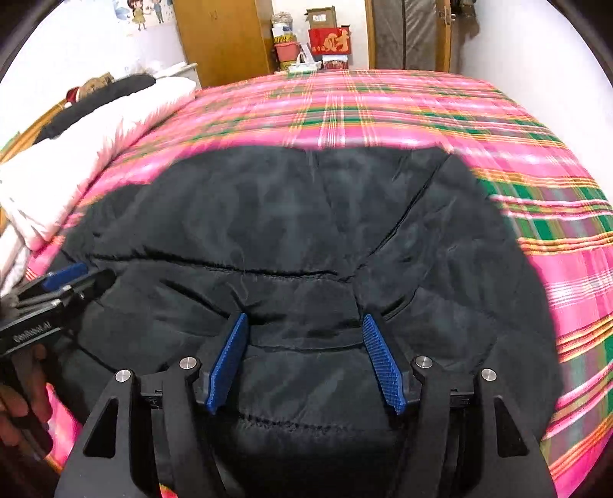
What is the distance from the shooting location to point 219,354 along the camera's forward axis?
7.8 centimetres

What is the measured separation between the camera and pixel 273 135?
0.40m

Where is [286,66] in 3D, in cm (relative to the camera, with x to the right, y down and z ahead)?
(-17.0, -181.3, 168.5)

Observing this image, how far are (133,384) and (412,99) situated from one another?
702mm

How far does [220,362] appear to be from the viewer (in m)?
0.07

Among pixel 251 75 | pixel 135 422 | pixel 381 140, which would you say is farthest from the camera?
pixel 251 75

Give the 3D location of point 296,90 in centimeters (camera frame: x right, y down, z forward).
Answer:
(-2.5, -51.5, 59.6)

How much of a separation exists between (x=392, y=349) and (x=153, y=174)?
1.697 feet

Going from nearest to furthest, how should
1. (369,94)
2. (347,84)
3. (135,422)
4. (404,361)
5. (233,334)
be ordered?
(135,422), (404,361), (233,334), (369,94), (347,84)

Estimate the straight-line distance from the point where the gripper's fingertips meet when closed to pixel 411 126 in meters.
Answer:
0.42

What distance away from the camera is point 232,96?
690 millimetres

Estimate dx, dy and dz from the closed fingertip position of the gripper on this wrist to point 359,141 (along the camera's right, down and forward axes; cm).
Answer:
(8.8, -22.6, 21.3)

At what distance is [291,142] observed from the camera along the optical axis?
1.196 ft

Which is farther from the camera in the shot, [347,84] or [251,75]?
[251,75]

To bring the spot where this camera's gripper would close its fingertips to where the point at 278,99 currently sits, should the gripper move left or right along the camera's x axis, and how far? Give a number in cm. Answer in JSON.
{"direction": "left", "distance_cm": 7.5}

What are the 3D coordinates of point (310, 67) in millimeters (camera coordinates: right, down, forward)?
(53, -1753, 1651)

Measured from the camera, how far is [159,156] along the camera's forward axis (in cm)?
45.4

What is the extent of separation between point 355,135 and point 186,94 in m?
0.85

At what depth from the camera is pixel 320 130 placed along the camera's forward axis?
1.253 feet

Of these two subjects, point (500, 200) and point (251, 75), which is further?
point (251, 75)

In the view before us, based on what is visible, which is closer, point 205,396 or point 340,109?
point 205,396

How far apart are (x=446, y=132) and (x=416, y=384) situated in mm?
465

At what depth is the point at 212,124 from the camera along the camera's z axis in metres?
0.51

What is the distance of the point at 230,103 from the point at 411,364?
0.83 meters

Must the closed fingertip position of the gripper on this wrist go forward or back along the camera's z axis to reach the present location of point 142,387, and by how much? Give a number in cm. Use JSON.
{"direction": "back", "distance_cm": 7.2}

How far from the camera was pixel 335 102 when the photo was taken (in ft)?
1.59

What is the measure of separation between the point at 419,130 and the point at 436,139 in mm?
42
